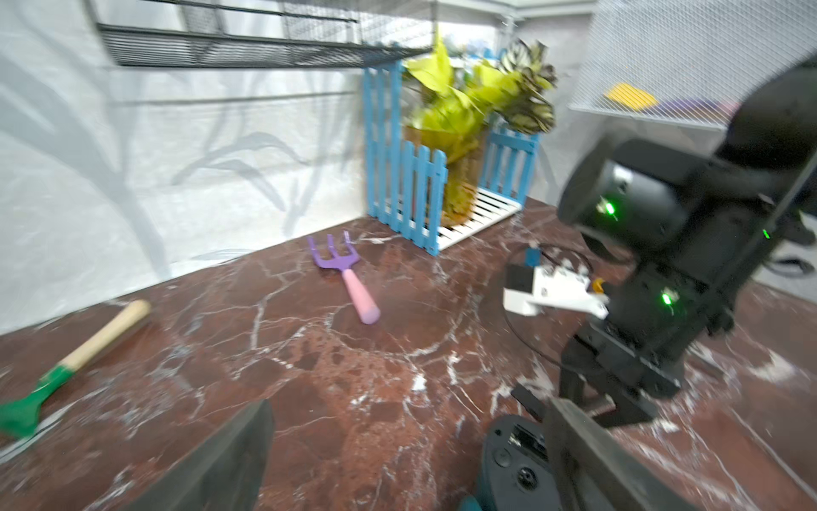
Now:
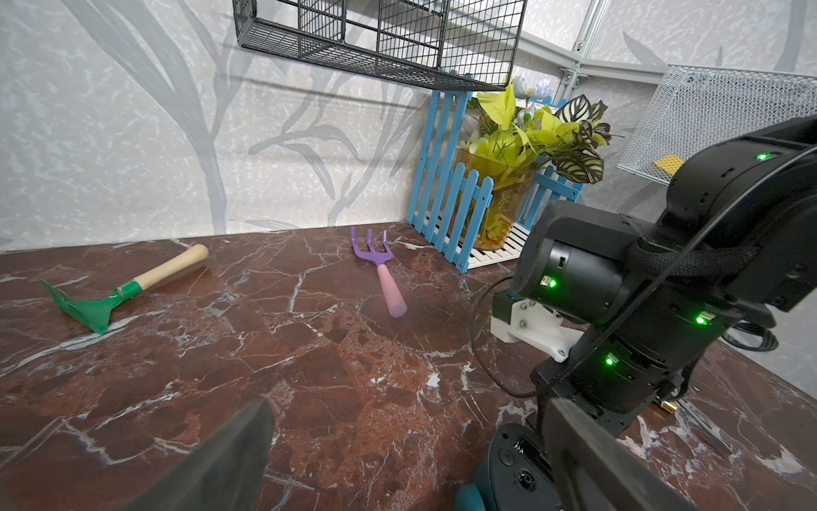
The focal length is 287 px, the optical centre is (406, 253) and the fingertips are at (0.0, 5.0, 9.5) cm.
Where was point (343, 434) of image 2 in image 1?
[328, 474]
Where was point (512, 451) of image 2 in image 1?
[507, 447]
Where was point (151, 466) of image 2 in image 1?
out of view
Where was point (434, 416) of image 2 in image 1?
[425, 422]
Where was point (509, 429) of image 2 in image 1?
[502, 424]
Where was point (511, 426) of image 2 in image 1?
[503, 419]
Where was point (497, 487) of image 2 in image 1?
[496, 496]
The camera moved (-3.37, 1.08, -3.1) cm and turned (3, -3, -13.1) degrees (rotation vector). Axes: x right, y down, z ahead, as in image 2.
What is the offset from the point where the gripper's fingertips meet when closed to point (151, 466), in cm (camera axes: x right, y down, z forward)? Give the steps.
Match in image 1: out of view, so can't triangulate
Depth ≈ 22.3 cm
Right of the camera ≈ -19.9 cm
Down from the camera ≈ 15.6 cm
Offset = (right, down, depth) - fingertips = (-19.9, 15.6, 22.3) - (0.0, 5.0, 9.5) = (-19.9, 10.6, 12.8) cm
Is that point where the fingertips would close? no
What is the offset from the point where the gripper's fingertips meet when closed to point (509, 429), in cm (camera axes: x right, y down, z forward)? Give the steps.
Match in image 1: (502, 424)
Lens distortion: small
Without the rotation = (502, 424) rotated by (-3, 3, 13.1) degrees = (477, 468)
Parallax in y = 468 - 429 = 39 px
Pixels from centre = 468 - 253 = 215 px
Depth = (focal length × move down - pixels from centre × move ahead) / parallax = (287 × 1.08 - 215 × (-3.1)) / 39 = (309.96 - (-666.5)) / 39 = 976.46 / 39 = 25.0 cm
Right of the camera ≈ 9.0 cm
Down from the camera ≈ 14.3 cm
Offset = (right, down, depth) - fingertips = (9.0, 14.3, 25.0) - (0.0, 5.0, 9.5) = (9.0, 9.3, 15.5) cm
Is that point where the fingertips would close? no
